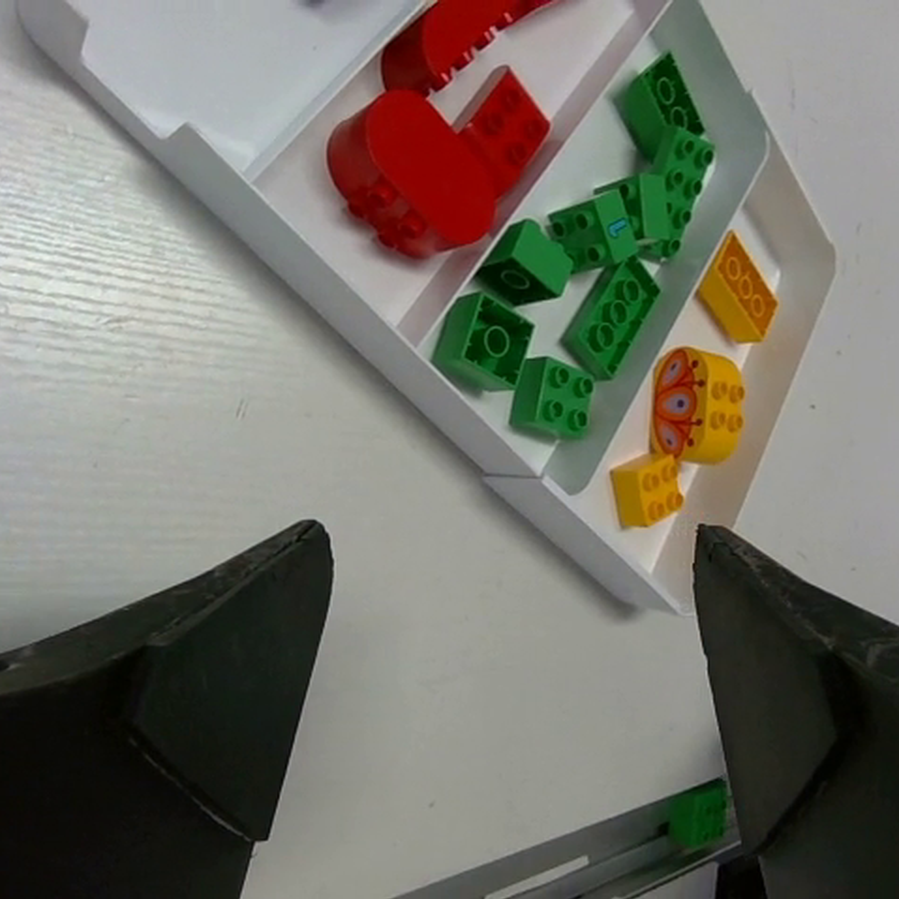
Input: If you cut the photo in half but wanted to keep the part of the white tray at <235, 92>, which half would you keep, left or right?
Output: Left
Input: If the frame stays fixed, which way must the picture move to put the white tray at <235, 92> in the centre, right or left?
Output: Right
